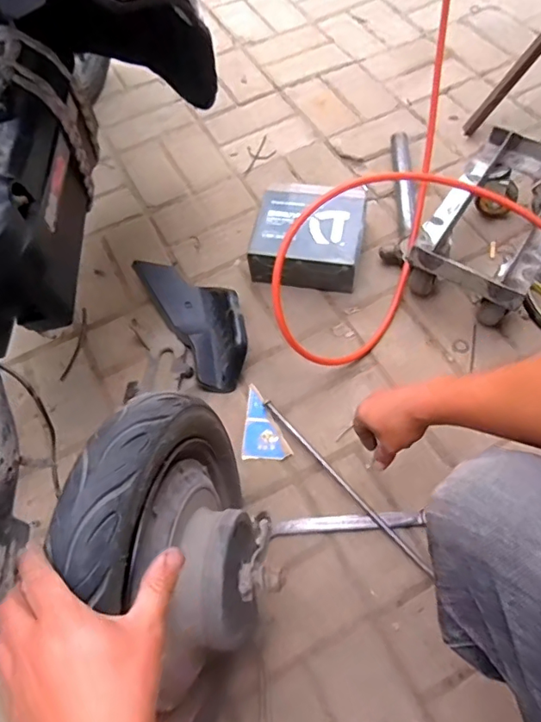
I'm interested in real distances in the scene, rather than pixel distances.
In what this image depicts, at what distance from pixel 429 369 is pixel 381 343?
8.5 centimetres

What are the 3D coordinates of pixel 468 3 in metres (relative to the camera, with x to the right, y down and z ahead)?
(0.464, -0.838, 1.206)

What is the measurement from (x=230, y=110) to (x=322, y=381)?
0.678 meters

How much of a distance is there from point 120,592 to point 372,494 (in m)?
0.411

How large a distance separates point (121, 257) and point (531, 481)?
78.4 centimetres

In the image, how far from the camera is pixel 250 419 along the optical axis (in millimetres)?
768

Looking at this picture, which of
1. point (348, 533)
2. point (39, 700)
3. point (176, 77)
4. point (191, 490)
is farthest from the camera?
point (176, 77)

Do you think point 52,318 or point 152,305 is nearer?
point 52,318

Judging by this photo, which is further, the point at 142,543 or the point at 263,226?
the point at 263,226

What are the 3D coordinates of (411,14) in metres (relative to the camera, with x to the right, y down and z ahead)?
(0.330, -0.813, 1.205)

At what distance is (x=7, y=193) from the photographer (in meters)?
0.536

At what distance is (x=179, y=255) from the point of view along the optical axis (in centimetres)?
92.9

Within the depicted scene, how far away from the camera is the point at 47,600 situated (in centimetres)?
31.8

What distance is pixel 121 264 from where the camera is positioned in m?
0.935

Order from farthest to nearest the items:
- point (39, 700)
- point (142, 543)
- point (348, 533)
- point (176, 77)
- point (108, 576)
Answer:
point (176, 77) → point (348, 533) → point (142, 543) → point (108, 576) → point (39, 700)

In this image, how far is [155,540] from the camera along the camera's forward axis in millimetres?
429

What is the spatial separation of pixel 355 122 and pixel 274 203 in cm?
33.7

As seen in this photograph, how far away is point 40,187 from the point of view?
1.949 feet

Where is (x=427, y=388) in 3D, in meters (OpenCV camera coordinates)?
(0.153, 0.026, 0.501)

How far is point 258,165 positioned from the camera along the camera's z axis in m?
1.027

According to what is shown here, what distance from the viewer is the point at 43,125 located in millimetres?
633

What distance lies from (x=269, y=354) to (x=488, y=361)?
0.335 meters

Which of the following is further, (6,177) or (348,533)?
(348,533)
